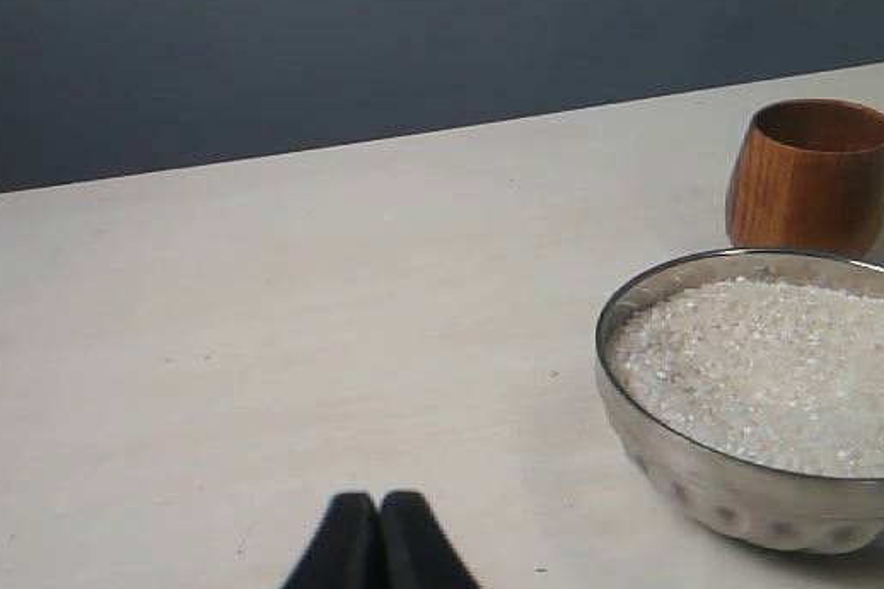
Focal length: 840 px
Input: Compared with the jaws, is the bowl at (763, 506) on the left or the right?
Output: right
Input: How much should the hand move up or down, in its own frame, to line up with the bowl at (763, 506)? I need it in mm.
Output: 74 mm down
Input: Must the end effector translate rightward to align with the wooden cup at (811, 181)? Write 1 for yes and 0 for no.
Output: 1
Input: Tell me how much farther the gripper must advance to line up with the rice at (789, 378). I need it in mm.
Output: ~193 mm
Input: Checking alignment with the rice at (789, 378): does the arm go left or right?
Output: right
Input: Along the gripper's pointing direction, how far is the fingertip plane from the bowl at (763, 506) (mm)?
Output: ~131 mm
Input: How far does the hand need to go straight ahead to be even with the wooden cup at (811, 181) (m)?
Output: ~0.303 m
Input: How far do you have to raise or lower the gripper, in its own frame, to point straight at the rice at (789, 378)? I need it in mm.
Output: 56 mm down
